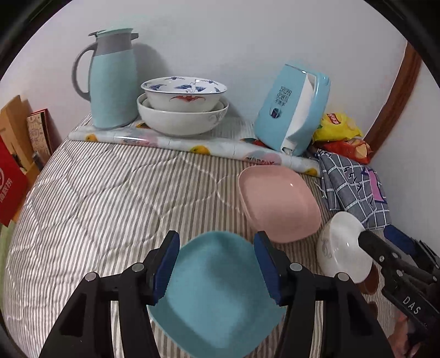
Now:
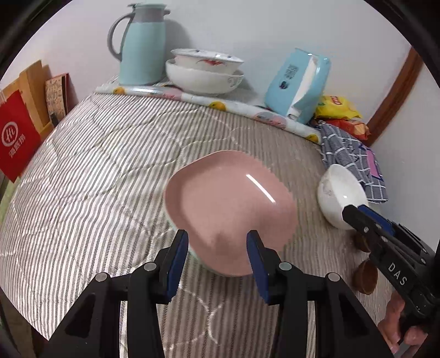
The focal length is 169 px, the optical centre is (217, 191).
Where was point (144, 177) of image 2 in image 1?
[124, 259]
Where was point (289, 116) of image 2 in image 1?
[284, 150]
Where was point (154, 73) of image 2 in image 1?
[128, 112]
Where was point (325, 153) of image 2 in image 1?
[325, 190]
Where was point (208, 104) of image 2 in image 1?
[189, 149]
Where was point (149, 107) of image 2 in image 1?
[124, 159]
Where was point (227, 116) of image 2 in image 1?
[212, 161]
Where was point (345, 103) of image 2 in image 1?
[344, 121]
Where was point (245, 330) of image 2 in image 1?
out of view
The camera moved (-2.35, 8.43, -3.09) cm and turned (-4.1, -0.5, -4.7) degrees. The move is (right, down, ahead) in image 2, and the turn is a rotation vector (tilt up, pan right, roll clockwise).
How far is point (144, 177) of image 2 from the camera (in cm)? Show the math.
Same point in image 1: (124, 259)
Lens distortion: too large to triangulate
Estimated depth ≈ 22.0 cm
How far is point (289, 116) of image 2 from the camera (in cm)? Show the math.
Same point in image 1: (284, 150)
Lens distortion: too large to triangulate
Estimated depth ≈ 36.0 cm
